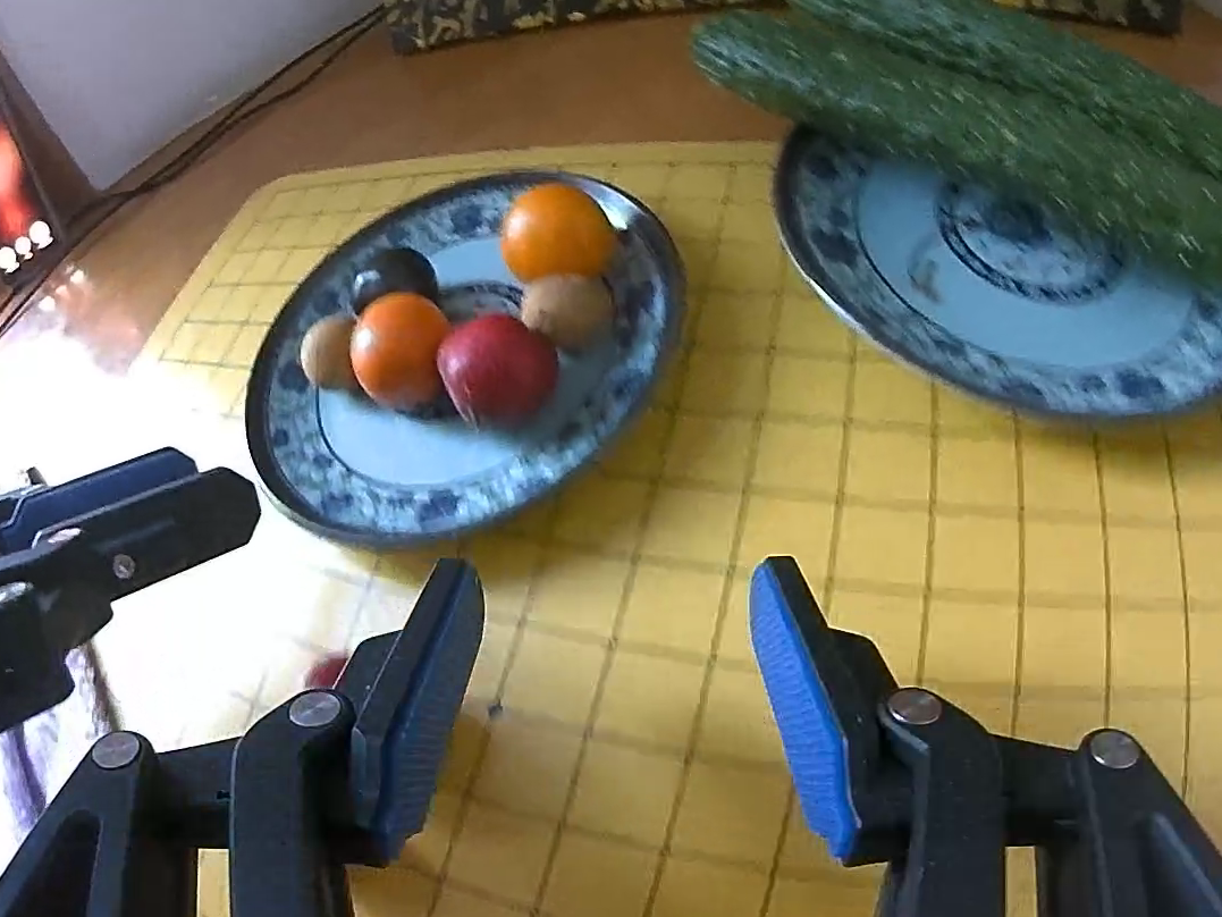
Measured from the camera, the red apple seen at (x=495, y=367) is 0.172 m away.
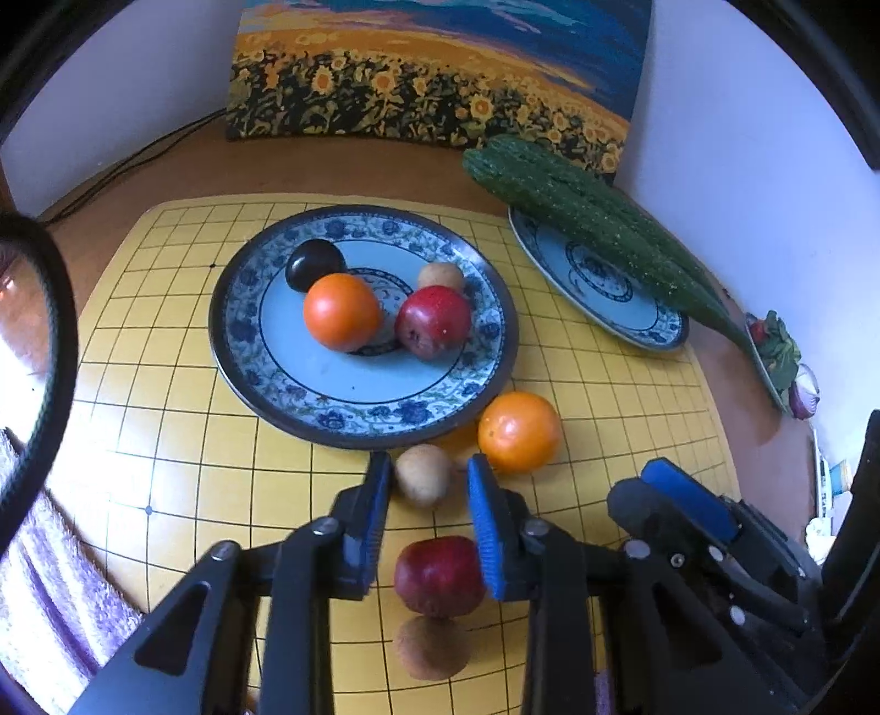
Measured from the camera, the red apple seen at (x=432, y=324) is 0.131 m away.
